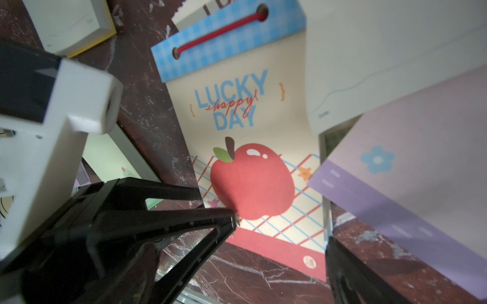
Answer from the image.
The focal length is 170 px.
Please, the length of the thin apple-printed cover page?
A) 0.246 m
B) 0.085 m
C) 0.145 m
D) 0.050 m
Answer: C
